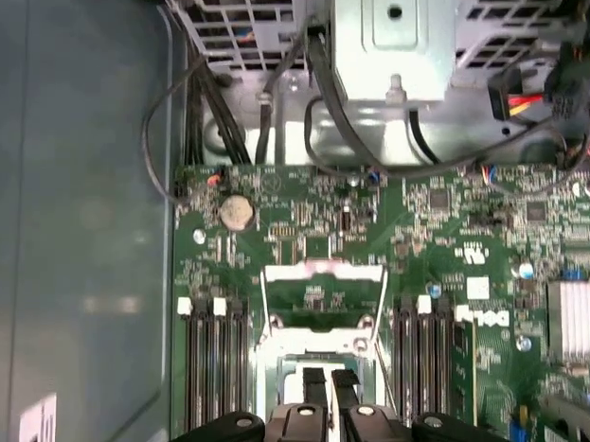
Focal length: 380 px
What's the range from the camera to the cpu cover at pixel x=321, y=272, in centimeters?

roughly 22.6 centimeters

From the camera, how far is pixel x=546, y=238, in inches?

roughly 8.8 inches

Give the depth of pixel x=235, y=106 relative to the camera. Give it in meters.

roughly 0.253 meters

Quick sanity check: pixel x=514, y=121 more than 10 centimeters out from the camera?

yep

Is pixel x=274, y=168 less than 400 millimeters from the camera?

yep

